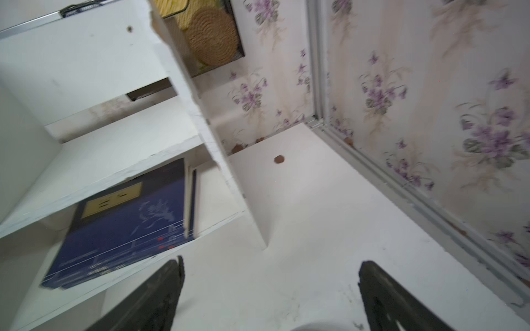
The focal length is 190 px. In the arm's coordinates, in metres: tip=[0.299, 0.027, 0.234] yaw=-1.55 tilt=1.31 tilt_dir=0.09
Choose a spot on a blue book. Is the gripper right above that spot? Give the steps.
Blue book: at (131, 216)
Spot straight below the gripper: below the picture
Offset right in the picture ≈ -0.222 m
Offset up in the picture ≈ 0.114 m
Picture right, in the arm's axes = (cos(yaw), sin(yaw)) = (cos(-1.55), sin(-1.55)) = (0.021, -1.000)
Picture up, in the arm's axes = (-sin(yaw), cos(yaw)) = (1.000, 0.021)
Move = offset right · picture right + offset up · picture up = -0.222 · (0.021, -1.000) + 0.114 · (1.000, 0.021) = (0.109, 0.224) m
Target = tip + move = (0.299, 0.027) + (0.109, 0.224) = (0.408, 0.251) m
Length of the move = √(0.109² + 0.224²) = 0.249 m
Lined up (within 0.02 m)? 0.249 ≥ 0.02, so no
